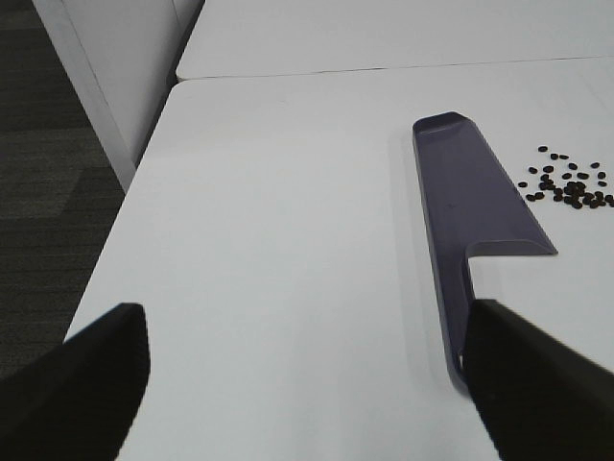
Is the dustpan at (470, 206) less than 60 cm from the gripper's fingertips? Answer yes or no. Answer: Yes
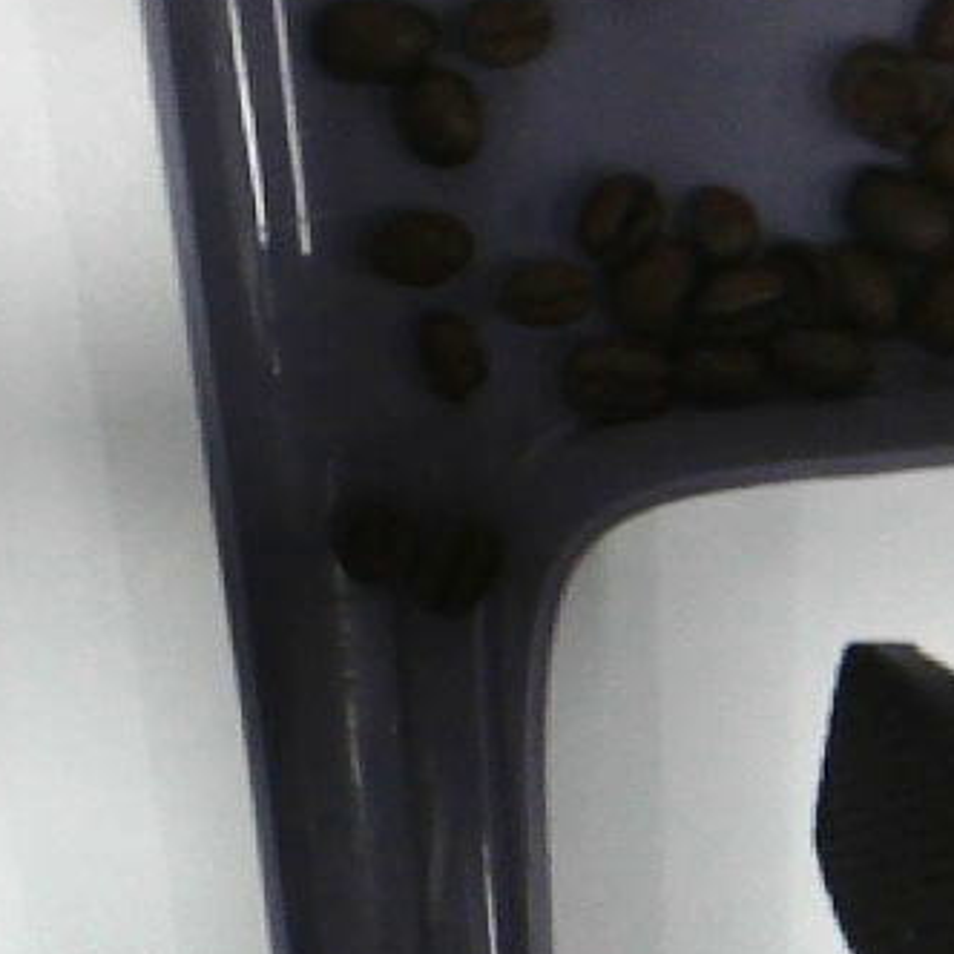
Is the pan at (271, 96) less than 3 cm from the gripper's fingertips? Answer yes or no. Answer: No
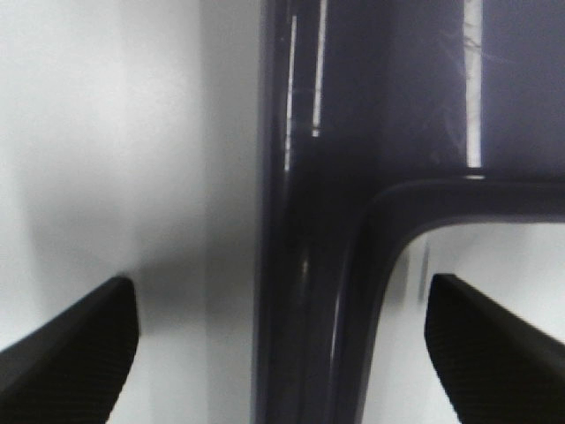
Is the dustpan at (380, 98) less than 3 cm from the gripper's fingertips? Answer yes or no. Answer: No
